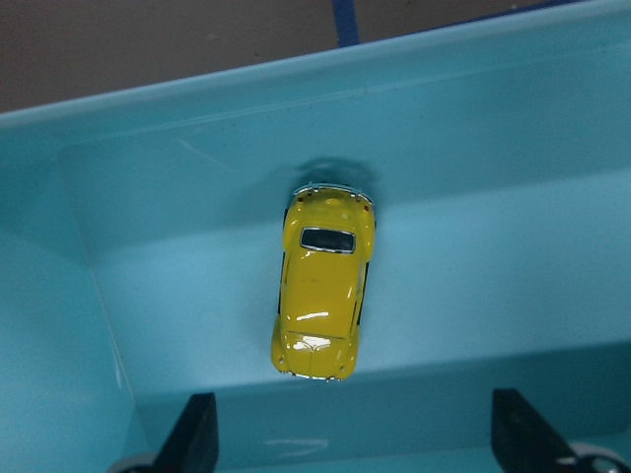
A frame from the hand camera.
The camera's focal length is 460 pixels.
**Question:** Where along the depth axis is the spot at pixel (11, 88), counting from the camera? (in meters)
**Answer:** around 0.238 meters

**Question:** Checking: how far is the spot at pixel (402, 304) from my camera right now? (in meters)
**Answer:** around 0.247 meters

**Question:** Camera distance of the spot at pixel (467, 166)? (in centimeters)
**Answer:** around 22.3 centimeters

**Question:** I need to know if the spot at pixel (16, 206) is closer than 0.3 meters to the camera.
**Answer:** yes

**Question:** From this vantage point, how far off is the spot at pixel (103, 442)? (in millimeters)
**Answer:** around 250 millimeters

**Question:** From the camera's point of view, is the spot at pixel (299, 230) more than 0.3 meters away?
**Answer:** no

